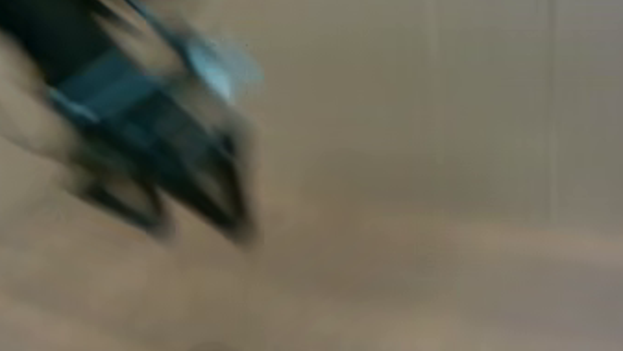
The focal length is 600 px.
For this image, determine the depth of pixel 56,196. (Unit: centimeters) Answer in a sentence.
The z-distance from the camera to pixel 56,196 is 109.4 centimeters.

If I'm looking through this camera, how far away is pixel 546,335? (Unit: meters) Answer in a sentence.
Relative to the camera, pixel 546,335 sits at a depth of 0.611 meters.

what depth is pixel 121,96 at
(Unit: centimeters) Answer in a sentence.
Pixel 121,96 sits 32.4 centimeters from the camera.

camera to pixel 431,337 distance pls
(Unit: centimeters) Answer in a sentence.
From where the picture was taken, pixel 431,337 is about 63.4 centimeters away.

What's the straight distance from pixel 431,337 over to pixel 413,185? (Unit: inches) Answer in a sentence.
A straight line from pixel 431,337 to pixel 413,185 would be 11.4 inches long.

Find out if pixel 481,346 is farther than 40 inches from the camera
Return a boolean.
False

